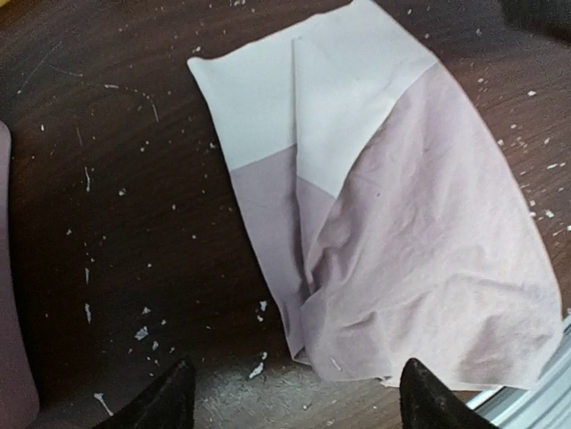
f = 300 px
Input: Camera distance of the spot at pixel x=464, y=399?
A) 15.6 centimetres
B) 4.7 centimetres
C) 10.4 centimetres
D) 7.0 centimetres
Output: A
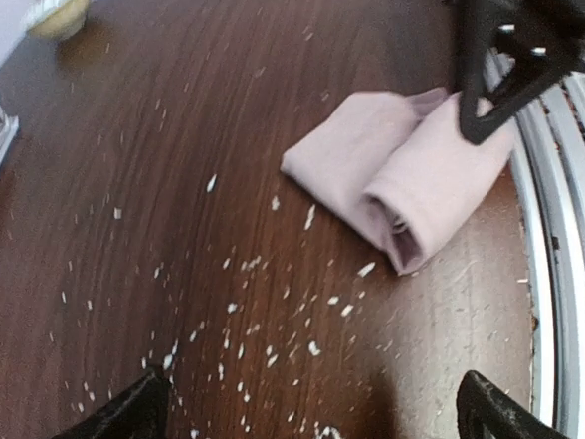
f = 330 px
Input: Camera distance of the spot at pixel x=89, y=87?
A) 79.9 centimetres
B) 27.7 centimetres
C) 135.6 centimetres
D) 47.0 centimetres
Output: B
